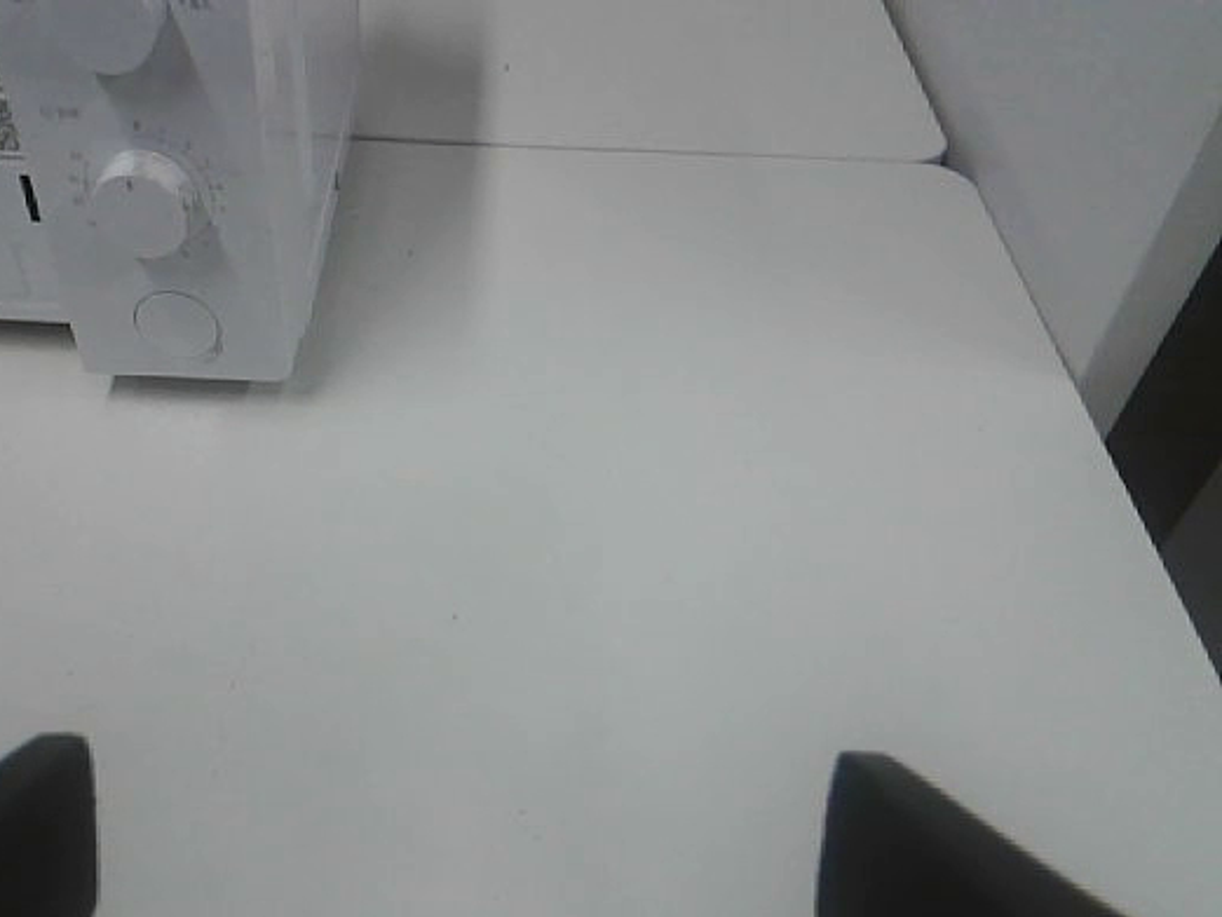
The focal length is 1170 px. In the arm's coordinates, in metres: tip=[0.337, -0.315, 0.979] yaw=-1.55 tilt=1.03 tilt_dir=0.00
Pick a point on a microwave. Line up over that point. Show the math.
Microwave: at (113, 170)
Going straight down, the gripper lands: below the image
Error right in the image ≈ -0.120 m
Error up in the image ≈ 0.323 m
Image right, in the arm's axes = (cos(yaw), sin(yaw)) = (cos(-1.55), sin(-1.55)) = (0.021, -1.000)
Image up, in the arm's axes = (-sin(yaw), cos(yaw)) = (1.000, 0.021)
Move = error right × image right + error up × image up = -0.120 × (0.021, -1.000) + 0.323 × (1.000, 0.021) = (0.320, 0.127) m
Goal = tip + move = (0.337, -0.315) + (0.320, 0.127) = (0.657, -0.188) m
Distance to move = √(0.320² + 0.127²) = 0.344 m
Lined up before the move (within 0.02 m)? 0.344 ≥ 0.02, so no
